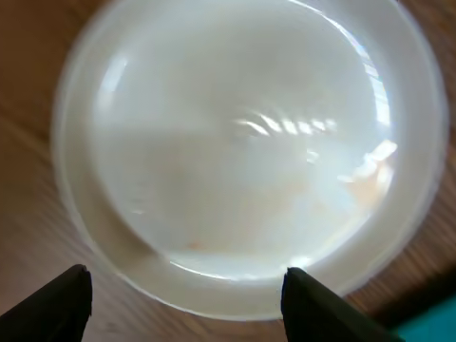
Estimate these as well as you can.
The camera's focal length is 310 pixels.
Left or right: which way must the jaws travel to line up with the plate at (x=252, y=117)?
right
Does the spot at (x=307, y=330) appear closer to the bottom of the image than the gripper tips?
yes
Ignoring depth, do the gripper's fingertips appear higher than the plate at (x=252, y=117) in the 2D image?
no
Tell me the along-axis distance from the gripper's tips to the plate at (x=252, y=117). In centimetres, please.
approx. 9.8 cm
